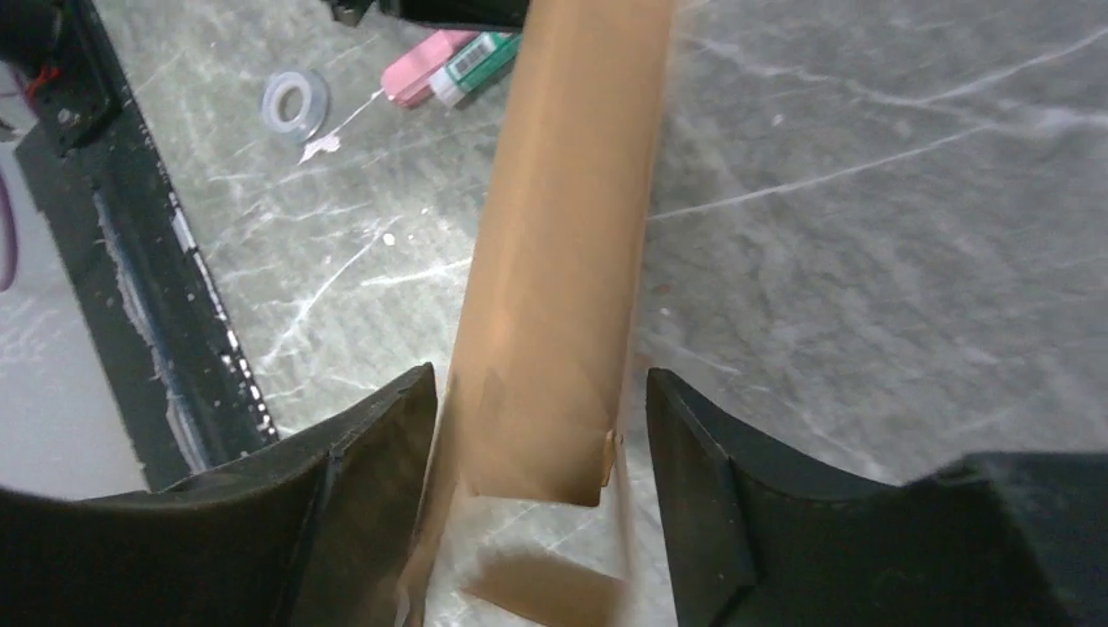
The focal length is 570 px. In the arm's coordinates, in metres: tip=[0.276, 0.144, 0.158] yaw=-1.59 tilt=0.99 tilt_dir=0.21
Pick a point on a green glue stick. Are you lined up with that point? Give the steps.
Green glue stick: pixel (490, 51)
Going straight down, the gripper lands at: (542, 381)
Error right in the picture ≈ -0.080 m
Error up in the picture ≈ 0.172 m
Picture right, in the arm's axes = (cos(yaw), sin(yaw)) = (cos(-1.59), sin(-1.59)) = (-0.019, -1.000)
Picture up, in the arm's axes = (-sin(yaw), cos(yaw)) = (1.000, -0.019)
Move = error right * picture right + error up * picture up = -0.080 * (-0.019, -1.000) + 0.172 * (1.000, -0.019) = (0.174, 0.077) m
New position = tip + move = (0.276, 0.144) + (0.174, 0.077) = (0.450, 0.221) m
Distance to move = sqrt(0.174^2 + 0.077^2) = 0.190 m
Lined up (within 0.02 m)? 0.190 >= 0.02, so no
